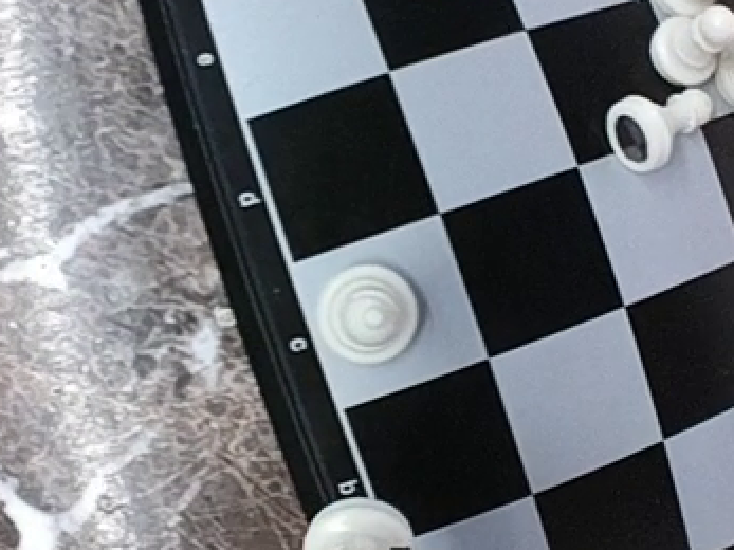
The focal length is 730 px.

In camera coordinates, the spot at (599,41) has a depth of 148 millimeters.
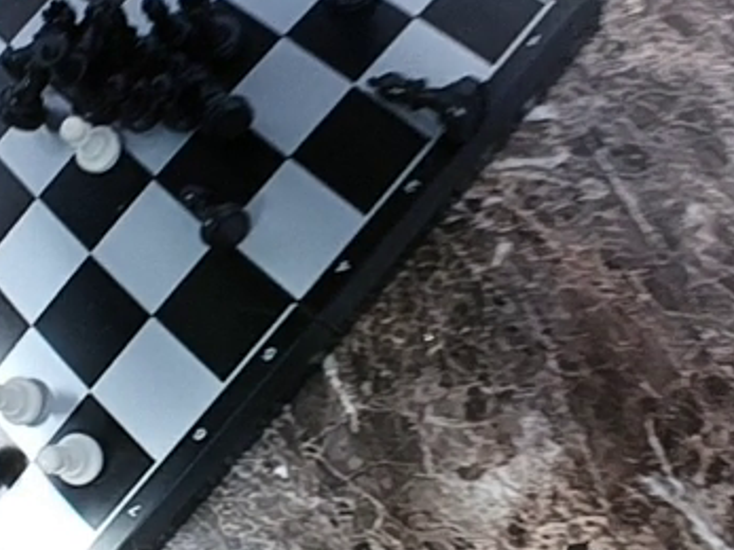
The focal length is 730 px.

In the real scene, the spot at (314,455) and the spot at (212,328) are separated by 49 millimeters, point to point.
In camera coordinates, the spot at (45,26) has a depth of 219 millimeters.
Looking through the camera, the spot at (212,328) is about 213 millimeters away.
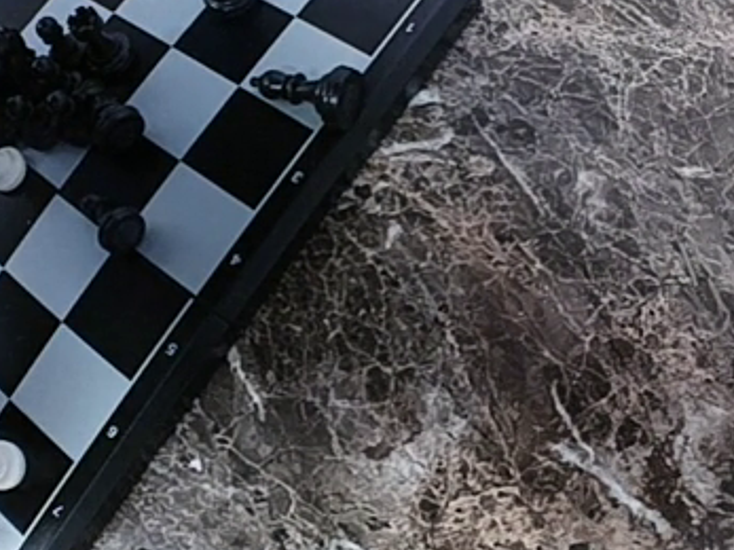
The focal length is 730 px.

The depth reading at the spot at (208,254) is 219 millimeters.
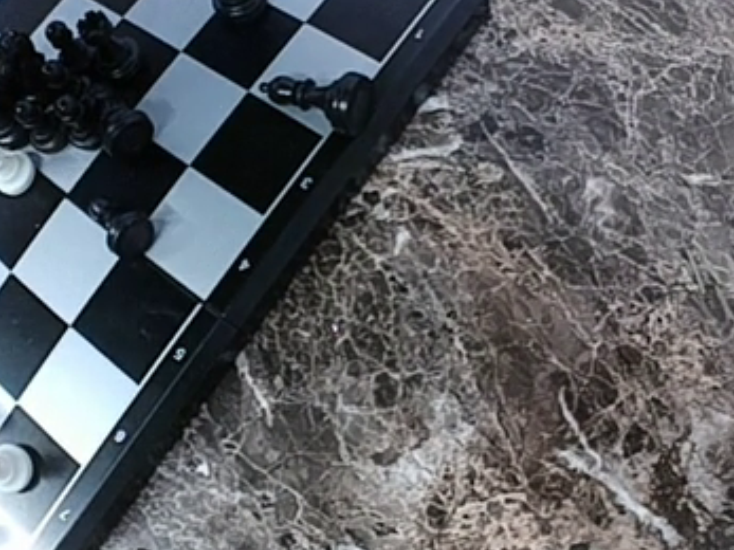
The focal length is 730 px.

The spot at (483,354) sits 220 millimeters from the camera.
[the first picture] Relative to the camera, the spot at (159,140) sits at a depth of 164 millimeters.
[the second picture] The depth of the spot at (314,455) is 217 millimeters.
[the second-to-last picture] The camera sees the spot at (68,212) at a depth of 227 millimeters.
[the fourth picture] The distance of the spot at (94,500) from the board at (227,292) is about 77 millimeters.
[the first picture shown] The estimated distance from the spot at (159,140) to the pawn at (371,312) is 66 millimeters.
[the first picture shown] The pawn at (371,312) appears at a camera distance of 145 millimeters.
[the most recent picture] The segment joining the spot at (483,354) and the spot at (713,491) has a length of 85 millimeters.
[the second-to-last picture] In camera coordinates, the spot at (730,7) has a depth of 239 millimeters.
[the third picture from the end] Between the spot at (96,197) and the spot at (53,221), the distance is 17 millimeters.
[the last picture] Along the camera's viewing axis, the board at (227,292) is 216 millimeters out.
